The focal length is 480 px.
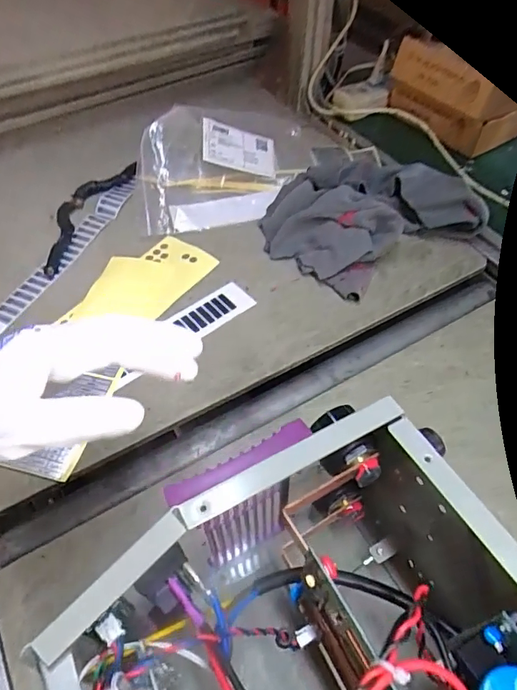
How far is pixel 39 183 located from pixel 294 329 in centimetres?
49.0

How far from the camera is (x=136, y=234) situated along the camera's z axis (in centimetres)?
60.1

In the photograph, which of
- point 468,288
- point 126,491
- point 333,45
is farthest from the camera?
point 333,45

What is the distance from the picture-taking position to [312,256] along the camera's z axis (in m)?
0.587

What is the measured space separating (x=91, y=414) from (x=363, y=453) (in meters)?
0.165

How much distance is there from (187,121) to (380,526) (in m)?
0.549

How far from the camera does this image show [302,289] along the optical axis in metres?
0.569

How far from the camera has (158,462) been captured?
0.442 meters

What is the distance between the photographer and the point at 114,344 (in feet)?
0.902

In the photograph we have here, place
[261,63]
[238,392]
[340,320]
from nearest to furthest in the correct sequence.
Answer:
[238,392]
[340,320]
[261,63]

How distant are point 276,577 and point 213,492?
0.092 metres

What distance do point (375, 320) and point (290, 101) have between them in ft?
1.706

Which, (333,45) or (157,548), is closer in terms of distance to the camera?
(157,548)

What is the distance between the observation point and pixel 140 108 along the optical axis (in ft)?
2.720

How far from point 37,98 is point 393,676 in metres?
0.818

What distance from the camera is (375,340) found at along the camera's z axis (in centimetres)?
54.4

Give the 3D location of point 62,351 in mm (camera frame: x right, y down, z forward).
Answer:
(-107, 3, 264)

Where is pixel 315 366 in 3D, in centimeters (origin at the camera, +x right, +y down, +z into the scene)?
(6.2, 2.3, 51.7)

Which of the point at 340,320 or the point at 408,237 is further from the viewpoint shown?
the point at 408,237

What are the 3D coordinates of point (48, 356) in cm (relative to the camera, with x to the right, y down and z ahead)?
(-11.4, 0.6, 26.1)

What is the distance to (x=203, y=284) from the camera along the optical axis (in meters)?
0.573

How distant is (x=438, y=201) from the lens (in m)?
0.604
